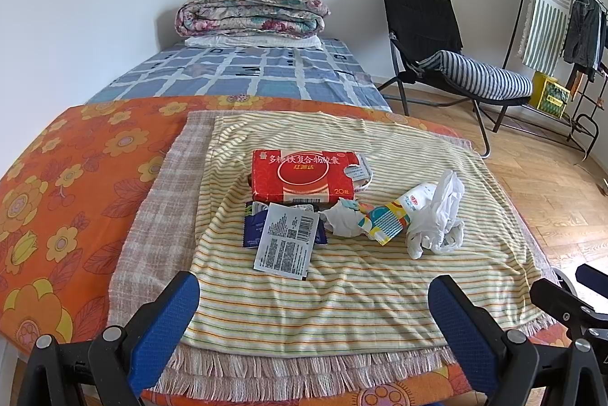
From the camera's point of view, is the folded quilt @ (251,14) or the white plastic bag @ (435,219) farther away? The folded quilt sits farther back.
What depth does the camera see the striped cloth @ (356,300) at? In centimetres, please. Roughly 27.8 centimetres from the viewpoint.
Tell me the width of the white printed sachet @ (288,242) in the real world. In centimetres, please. 5.9 centimetres or so.
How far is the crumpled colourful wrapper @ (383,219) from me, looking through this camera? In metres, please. About 0.320 metres.
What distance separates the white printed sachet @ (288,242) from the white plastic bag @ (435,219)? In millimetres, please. Just about 172 millimetres.
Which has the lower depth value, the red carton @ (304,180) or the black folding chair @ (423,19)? The red carton is closer to the camera.
